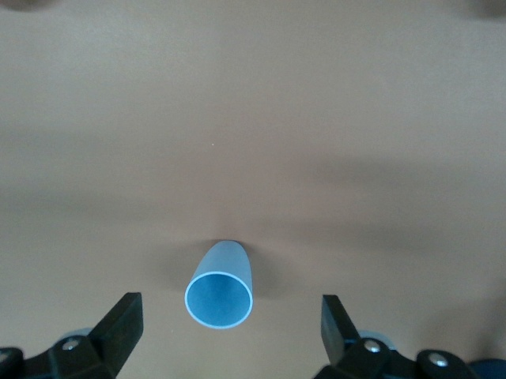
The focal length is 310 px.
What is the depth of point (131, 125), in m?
0.395
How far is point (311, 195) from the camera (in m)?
0.418
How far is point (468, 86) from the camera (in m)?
0.370
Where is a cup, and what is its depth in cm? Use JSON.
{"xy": [218, 295], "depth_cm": 40.6}
